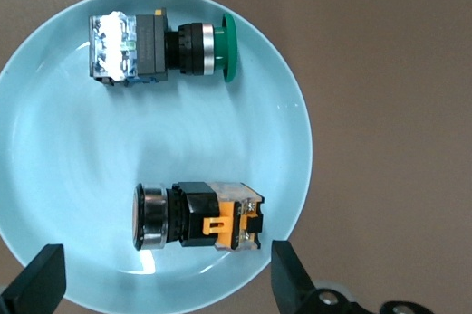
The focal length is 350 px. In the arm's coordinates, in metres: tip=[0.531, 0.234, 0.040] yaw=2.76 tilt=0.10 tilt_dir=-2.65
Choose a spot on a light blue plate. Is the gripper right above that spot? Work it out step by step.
Light blue plate: pixel (69, 142)
Spot straight below the gripper: (170, 239)
Error right in the image ~ -0.059 m
Error up in the image ~ 0.048 m
Image right, in the arm's axes = (cos(yaw), sin(yaw)) = (cos(2.76), sin(2.76)) = (-0.928, 0.372)
Image up, in the arm's axes = (-sin(yaw), cos(yaw)) = (-0.372, -0.928)
Move = error right * image right + error up * image up = -0.059 * (-0.928, 0.372) + 0.048 * (-0.372, -0.928) = (0.037, -0.066) m
New position = tip + move = (0.531, 0.234) + (0.037, -0.066) = (0.568, 0.168) m
Distance to move = sqrt(0.037**2 + (-0.066)**2) = 0.076 m
Lined up (within 0.02 m)? 0.076 >= 0.02, so no
